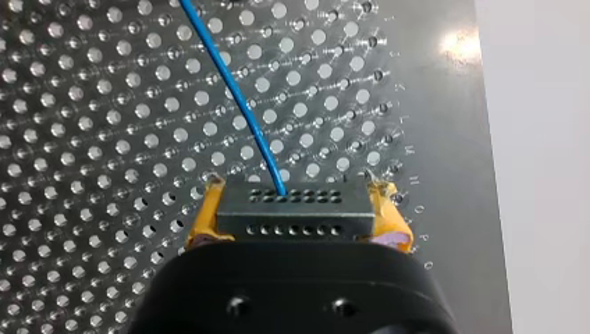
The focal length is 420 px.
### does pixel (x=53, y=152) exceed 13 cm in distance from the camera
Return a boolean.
true

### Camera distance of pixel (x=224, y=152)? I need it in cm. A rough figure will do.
~30 cm

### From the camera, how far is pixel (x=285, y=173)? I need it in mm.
~303 mm

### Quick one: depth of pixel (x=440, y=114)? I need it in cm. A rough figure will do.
~29 cm

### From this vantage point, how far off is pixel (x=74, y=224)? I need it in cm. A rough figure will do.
~32 cm

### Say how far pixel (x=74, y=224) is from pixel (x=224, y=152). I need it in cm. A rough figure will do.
~13 cm

